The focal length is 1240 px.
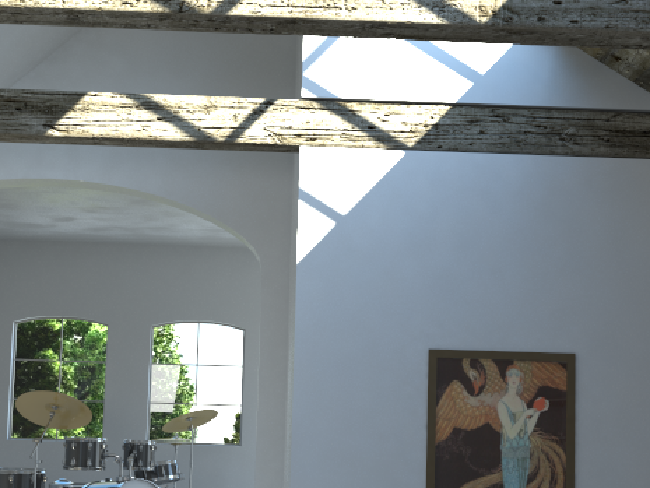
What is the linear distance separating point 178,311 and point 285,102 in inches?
256

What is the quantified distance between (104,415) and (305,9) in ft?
28.5

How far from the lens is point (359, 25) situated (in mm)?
4389

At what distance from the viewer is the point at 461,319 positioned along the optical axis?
6201 mm

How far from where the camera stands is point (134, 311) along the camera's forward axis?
12.5m

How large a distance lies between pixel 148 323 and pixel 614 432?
7.11 meters

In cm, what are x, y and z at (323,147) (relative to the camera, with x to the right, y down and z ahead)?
(-1, -48, 628)

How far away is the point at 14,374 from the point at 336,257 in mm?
7131

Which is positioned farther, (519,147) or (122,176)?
(122,176)

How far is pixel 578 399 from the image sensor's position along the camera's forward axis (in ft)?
20.3

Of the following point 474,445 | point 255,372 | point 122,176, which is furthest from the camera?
point 255,372

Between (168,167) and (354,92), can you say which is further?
(168,167)

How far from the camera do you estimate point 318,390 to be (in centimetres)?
611

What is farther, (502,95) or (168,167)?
(168,167)

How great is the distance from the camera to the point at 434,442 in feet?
20.0

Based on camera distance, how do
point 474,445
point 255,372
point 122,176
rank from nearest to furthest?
point 474,445 → point 122,176 → point 255,372

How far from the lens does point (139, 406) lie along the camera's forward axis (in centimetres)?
1238

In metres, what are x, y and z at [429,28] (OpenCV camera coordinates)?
(0.37, -0.76, 4.41)

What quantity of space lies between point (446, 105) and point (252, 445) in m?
6.75

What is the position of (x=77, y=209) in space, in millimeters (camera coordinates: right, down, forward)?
(-2109, -296, 10545)

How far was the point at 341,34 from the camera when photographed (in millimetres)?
4496

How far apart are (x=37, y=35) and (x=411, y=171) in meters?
2.41

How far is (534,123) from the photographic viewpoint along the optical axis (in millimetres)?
6378
